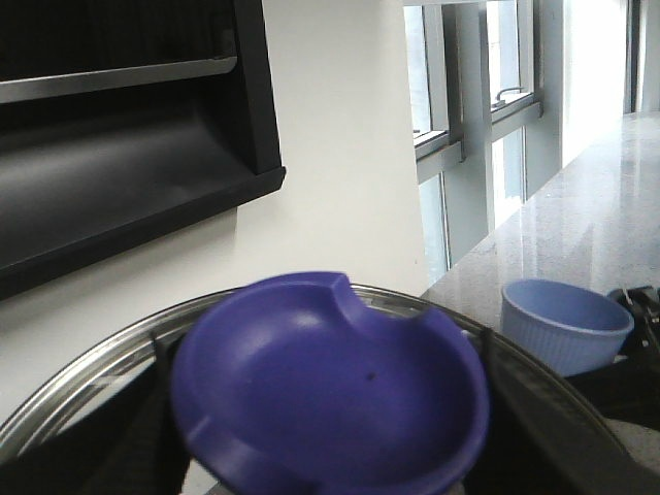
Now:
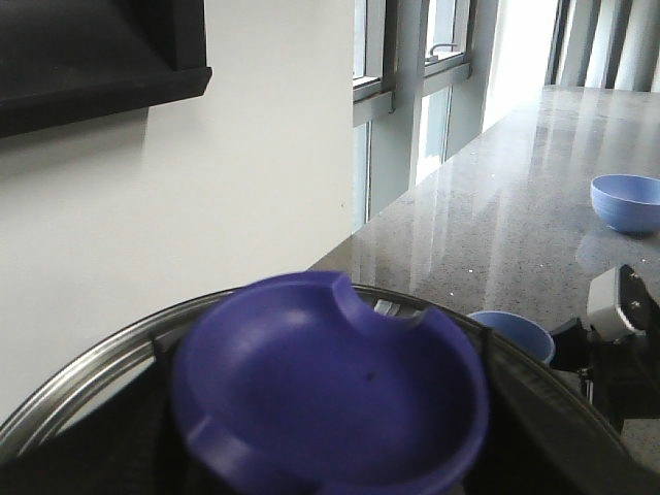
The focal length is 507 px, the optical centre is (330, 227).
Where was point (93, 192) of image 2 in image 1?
[197, 278]
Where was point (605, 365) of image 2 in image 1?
out of view
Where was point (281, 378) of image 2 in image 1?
moved
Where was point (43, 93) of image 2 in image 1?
[160, 211]
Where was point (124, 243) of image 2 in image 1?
hidden
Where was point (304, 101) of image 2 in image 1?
[370, 174]
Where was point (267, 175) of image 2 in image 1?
[341, 244]
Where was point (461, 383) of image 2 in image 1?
on the gripper
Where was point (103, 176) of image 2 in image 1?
[205, 264]
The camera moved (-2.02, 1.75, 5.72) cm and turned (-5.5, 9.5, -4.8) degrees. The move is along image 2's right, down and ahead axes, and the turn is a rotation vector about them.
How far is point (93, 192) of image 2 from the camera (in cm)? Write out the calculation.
Match in image 1: (197, 278)
Lens distortion: small
Corrected for the turn = (197, 278) rotated by (5.5, -9.5, 4.8) degrees = (101, 215)
Shift in y = 215 - 192 = 23 px
Pixels from centre = 215 - 227 = -12 px
Depth = (focal length * move down - pixels from centre * move ahead) / shift = (507 * 1.75 - (-12) * 5.72) / 23 = (887.25 - (-68.64)) / 23 = 955.89 / 23 = 41.6 cm
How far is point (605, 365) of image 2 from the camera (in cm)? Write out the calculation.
Match in image 1: out of view, so can't triangulate
Depth ≈ 41.8 cm
